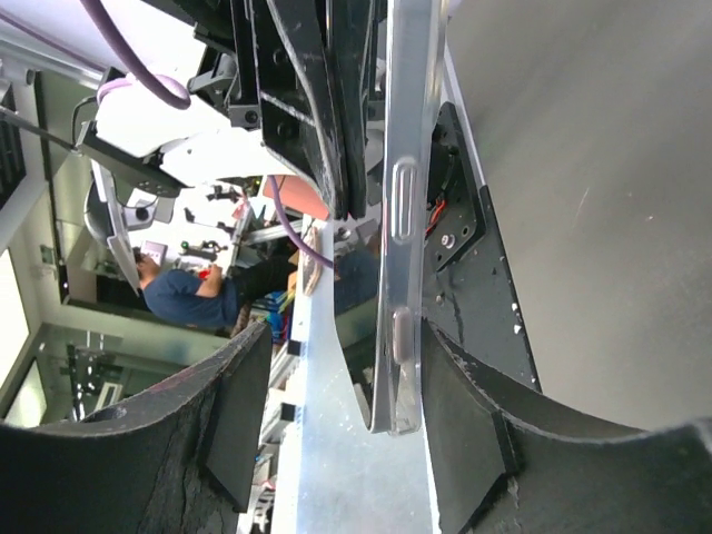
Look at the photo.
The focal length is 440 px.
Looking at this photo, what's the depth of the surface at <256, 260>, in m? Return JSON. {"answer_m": 3.22}
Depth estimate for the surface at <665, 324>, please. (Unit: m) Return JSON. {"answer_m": 0.21}
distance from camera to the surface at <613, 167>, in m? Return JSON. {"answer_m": 0.26}
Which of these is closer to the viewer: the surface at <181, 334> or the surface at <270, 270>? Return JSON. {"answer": "surface at <270, 270>"}
